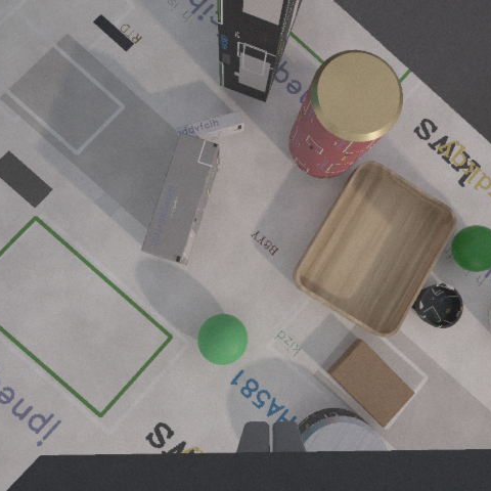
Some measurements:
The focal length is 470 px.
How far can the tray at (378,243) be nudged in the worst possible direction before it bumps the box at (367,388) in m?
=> 0.010
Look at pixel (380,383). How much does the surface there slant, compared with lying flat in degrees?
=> 0
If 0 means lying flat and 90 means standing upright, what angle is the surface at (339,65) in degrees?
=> 0
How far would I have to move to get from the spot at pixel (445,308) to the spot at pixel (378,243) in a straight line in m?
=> 0.087
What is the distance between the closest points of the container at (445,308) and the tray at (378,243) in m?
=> 0.006
